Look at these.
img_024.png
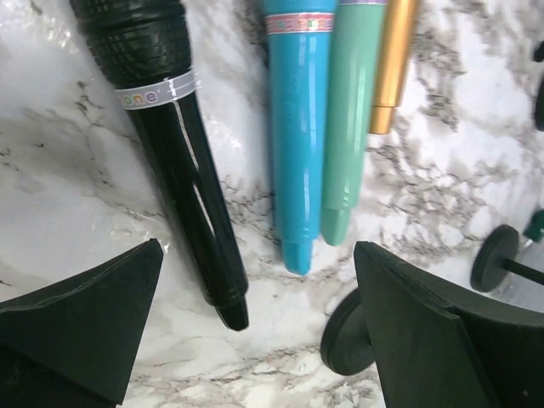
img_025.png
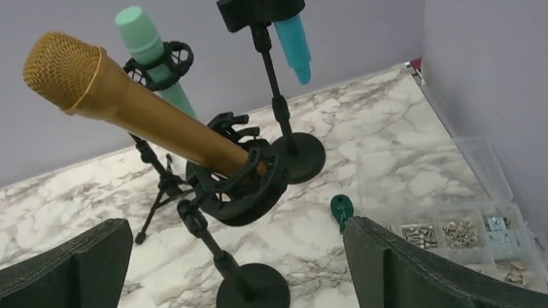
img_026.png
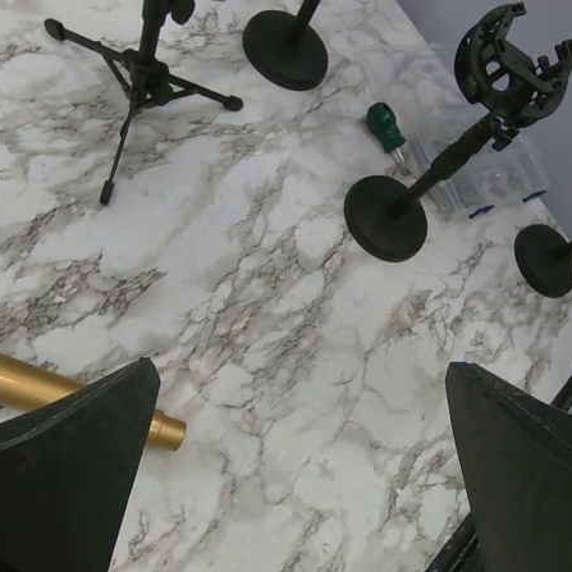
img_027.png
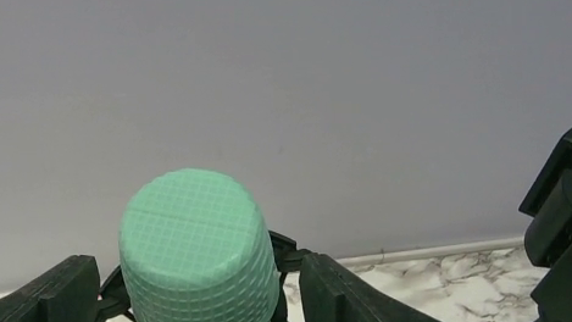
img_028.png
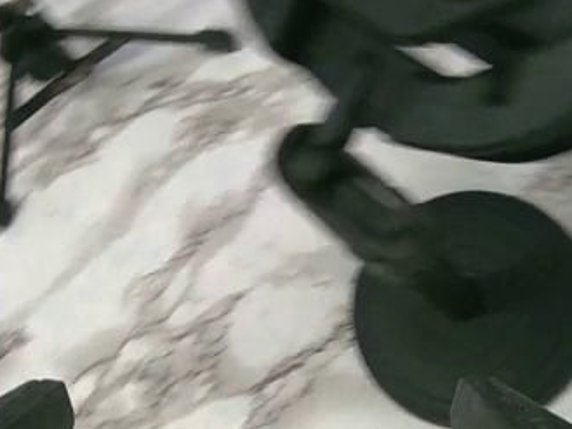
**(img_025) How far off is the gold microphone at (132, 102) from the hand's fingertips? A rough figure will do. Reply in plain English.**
It measures 150 mm.

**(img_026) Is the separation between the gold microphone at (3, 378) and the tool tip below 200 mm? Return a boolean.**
False

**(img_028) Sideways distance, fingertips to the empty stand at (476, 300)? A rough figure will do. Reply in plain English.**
90 mm to the right, more or less.

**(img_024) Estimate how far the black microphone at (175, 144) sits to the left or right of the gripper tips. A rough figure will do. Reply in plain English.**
Roughly 42 mm to the left.

